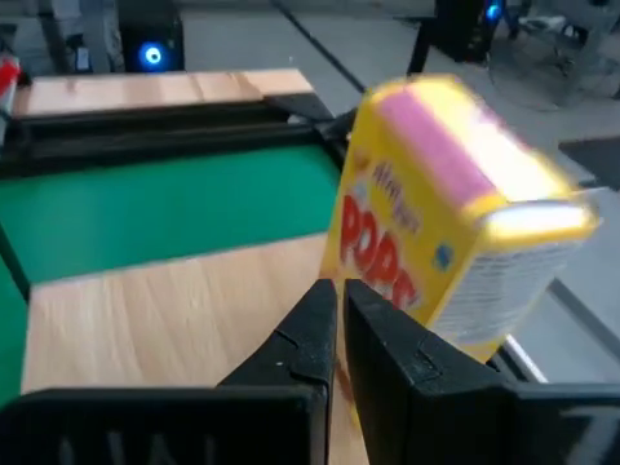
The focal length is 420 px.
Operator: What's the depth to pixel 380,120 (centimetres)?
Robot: I'd say 13.8 centimetres.
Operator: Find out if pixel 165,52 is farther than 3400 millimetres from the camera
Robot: No.
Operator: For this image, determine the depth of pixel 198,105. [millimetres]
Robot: I'd say 426 millimetres.
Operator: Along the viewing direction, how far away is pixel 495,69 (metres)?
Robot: Approximately 2.930 metres.
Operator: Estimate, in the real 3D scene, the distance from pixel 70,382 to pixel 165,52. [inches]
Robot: roughly 66.4 inches
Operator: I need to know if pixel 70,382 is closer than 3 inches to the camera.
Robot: No.
